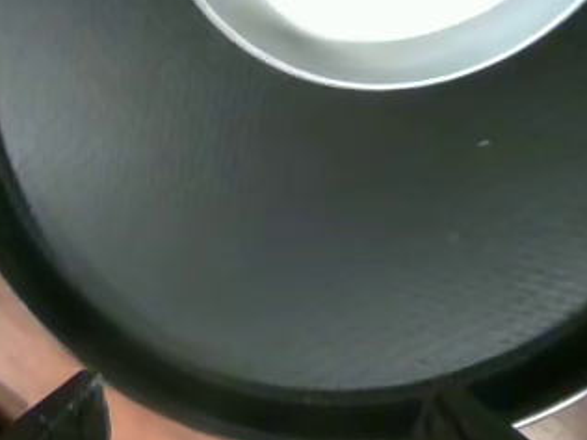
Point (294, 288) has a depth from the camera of 0.276 m.
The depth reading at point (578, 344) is 0.245 m.
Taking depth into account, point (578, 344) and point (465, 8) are 0.138 m apart.
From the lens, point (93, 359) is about 0.291 m away.
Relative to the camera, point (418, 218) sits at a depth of 0.256 m.
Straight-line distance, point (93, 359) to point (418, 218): 0.168 m.
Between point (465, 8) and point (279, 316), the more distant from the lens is point (279, 316).
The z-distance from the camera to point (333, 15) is 0.245 m.
